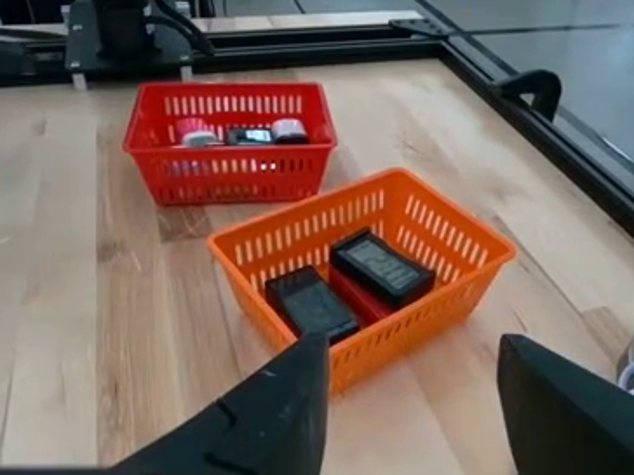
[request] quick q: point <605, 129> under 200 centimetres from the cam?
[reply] no
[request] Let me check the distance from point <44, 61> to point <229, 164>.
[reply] about 30.8 centimetres
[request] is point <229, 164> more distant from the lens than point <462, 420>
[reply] yes
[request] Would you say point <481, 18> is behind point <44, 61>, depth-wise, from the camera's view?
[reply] yes
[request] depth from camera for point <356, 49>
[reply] about 69.3 centimetres
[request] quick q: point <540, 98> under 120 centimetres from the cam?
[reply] yes
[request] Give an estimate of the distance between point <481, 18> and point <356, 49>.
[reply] about 310.2 centimetres
